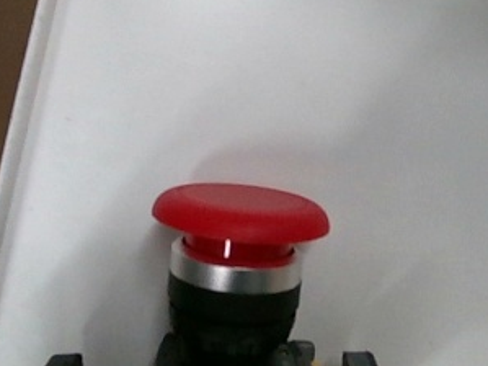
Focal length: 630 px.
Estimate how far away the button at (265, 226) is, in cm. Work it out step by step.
True span ~ 3.6 cm
Edge pixels: (160, 221), (327, 230)
Span in pixels = sqrt((327 - 160)**2 + (230 - 221)**2) = 167 px
Depth = focal length * true span / span in pixels = 630 * 3.6 / 167 = 13.6 cm
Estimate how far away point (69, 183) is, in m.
0.159
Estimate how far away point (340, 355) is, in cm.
16.6
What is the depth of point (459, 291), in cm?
16.6
